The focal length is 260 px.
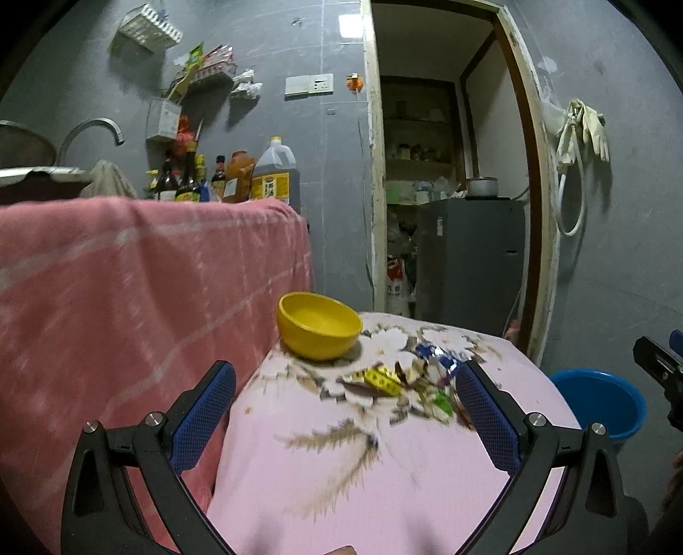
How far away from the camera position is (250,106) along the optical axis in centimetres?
74.9

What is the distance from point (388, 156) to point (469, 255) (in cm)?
122.2

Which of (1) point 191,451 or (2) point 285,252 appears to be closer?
(1) point 191,451

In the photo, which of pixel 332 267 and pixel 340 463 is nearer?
pixel 340 463

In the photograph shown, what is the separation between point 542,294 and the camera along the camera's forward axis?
0.86 meters

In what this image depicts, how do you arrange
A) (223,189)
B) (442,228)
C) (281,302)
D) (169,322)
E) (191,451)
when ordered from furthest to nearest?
(442,228), (223,189), (281,302), (169,322), (191,451)

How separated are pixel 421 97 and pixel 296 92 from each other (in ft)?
5.48

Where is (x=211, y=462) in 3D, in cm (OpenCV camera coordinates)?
(-14.3, 19.0, 21.1)

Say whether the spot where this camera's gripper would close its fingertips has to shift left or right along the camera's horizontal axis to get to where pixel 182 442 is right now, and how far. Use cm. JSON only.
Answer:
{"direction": "left", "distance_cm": 5.0}

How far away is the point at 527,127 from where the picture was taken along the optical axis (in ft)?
2.52

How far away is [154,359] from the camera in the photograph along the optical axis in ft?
0.53

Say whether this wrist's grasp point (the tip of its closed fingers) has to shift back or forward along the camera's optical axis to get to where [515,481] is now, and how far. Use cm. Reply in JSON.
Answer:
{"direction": "back", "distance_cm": 8.9}

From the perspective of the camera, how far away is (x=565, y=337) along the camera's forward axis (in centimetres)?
80.9

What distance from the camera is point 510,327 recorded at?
1212 millimetres

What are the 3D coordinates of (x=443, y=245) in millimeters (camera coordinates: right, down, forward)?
(498, -206, 1217)

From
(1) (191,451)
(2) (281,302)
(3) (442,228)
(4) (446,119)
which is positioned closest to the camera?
(1) (191,451)

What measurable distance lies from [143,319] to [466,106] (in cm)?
242.1

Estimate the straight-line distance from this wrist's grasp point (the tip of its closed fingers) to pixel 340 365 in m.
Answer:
0.27

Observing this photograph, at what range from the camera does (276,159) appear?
2.190 ft

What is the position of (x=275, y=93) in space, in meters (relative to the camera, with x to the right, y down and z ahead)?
(-0.241, -0.700, 0.733)

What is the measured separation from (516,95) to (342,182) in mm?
974

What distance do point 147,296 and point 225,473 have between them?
18.5 cm

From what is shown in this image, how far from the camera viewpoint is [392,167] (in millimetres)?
1996

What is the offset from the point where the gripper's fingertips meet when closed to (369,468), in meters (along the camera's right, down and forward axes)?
(0.026, 0.136, 0.073)

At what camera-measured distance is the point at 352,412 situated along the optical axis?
0.925ft

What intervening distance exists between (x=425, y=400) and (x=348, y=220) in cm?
65.7

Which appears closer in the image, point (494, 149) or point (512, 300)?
point (512, 300)
